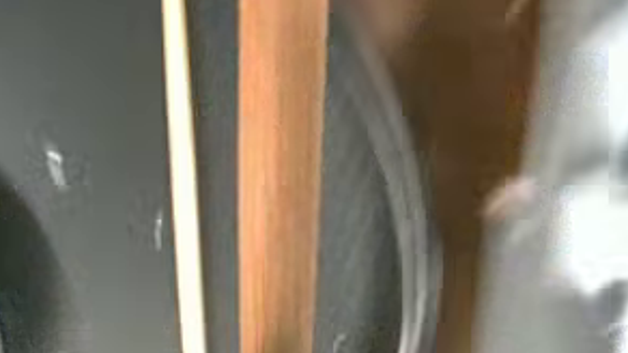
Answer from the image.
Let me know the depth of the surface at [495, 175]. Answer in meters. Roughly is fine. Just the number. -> 0.25
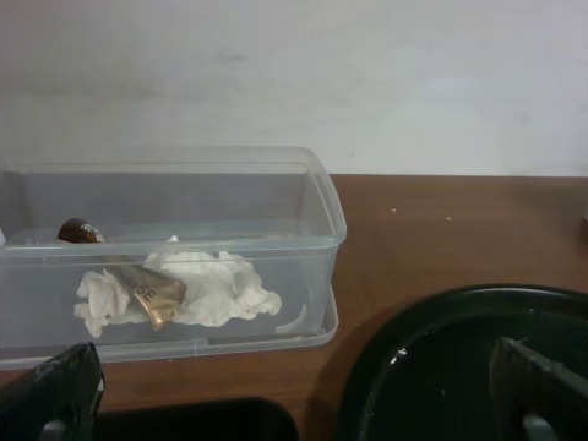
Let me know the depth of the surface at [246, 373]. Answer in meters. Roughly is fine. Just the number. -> 0.30
